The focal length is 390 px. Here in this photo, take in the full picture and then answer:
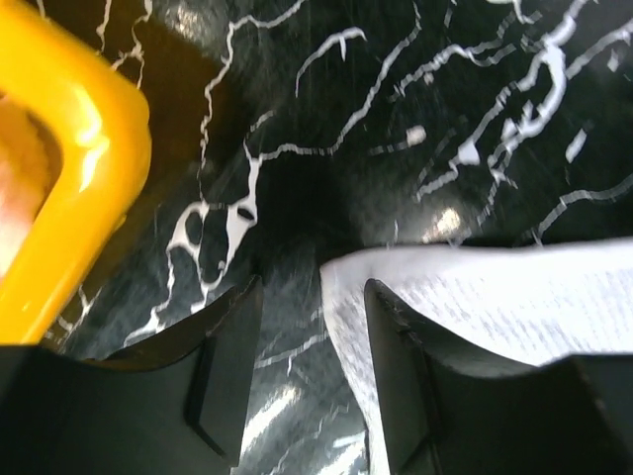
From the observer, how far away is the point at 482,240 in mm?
151

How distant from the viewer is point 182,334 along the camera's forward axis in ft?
0.29

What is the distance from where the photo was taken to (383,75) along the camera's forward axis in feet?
0.40

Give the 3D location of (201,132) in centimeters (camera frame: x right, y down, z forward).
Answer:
(-3.9, -3.6, 12.7)

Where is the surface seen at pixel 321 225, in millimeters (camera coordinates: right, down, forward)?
(1, -6, 144)

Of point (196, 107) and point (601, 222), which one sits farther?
point (601, 222)

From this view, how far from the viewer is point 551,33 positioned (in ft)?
0.40

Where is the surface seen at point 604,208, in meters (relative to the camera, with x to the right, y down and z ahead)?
(0.112, -0.013, 0.149)

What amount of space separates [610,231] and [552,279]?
0.03 meters

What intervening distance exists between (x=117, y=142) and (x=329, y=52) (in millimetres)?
68

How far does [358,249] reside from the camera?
0.491ft

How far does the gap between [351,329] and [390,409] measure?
64mm

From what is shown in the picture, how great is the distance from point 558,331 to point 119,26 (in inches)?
8.05

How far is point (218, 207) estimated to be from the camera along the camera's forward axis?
139mm

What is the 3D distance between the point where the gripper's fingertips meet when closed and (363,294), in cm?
2.2

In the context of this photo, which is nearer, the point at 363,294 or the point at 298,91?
the point at 298,91

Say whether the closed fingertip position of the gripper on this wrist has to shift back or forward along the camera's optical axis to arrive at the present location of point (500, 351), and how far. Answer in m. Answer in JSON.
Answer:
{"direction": "forward", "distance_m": 0.023}

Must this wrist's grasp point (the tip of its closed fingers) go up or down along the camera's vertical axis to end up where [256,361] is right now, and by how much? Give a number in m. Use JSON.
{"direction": "down", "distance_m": 0.034}

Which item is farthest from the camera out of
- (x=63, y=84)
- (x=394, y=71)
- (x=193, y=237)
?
(x=193, y=237)

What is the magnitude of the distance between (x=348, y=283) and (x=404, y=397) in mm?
72

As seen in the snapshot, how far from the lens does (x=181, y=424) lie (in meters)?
0.07

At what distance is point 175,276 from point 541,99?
14.6 centimetres

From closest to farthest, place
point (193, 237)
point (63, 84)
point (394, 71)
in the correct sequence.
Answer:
point (63, 84), point (394, 71), point (193, 237)

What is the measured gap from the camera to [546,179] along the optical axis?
142 millimetres

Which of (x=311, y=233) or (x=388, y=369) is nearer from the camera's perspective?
(x=388, y=369)

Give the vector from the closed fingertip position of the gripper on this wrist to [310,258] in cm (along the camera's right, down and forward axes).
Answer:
(-0.1, -1.2, 0.1)

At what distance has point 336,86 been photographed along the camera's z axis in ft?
0.41
